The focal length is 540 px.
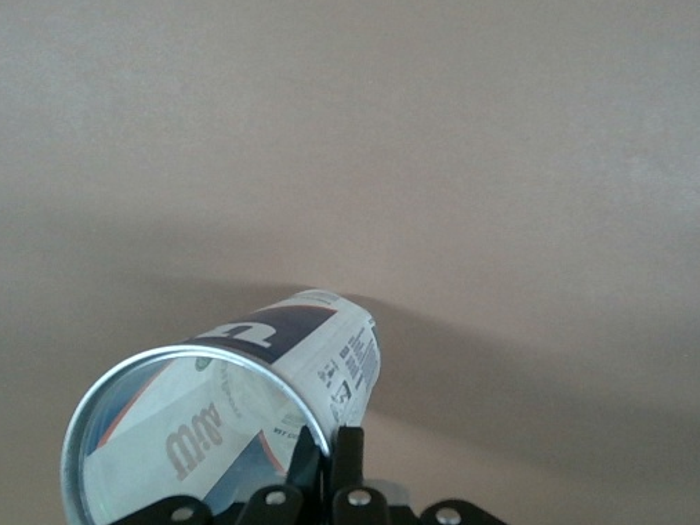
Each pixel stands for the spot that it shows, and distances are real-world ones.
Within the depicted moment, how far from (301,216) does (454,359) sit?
5.38 inches

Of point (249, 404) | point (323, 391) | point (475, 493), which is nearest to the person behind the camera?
point (323, 391)

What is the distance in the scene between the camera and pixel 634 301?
0.330 meters

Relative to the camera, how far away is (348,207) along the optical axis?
1.129 feet

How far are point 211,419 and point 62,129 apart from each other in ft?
0.812

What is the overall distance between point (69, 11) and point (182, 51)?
0.260 feet

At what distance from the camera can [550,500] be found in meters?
0.351

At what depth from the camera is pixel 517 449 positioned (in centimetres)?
34.9

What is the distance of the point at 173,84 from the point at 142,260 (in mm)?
117

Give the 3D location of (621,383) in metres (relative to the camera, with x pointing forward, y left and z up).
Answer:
(0.336, -0.175, -0.078)

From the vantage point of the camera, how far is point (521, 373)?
1.126ft

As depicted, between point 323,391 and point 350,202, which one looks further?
point 350,202

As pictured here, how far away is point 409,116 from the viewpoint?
333 mm

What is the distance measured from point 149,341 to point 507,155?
26.8 centimetres

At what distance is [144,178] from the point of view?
358mm

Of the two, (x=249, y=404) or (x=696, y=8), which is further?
(x=696, y=8)

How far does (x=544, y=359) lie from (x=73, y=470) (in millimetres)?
274

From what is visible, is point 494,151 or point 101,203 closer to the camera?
point 494,151

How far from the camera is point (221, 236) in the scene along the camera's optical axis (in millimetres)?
356

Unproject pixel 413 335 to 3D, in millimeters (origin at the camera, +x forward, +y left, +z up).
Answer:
(349, -42, -47)

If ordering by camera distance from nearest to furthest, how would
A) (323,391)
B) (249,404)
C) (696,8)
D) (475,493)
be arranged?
1. (323,391)
2. (249,404)
3. (696,8)
4. (475,493)

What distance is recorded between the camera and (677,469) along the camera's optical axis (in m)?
0.338

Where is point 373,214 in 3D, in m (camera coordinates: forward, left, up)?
(0.343, -0.015, 0.030)
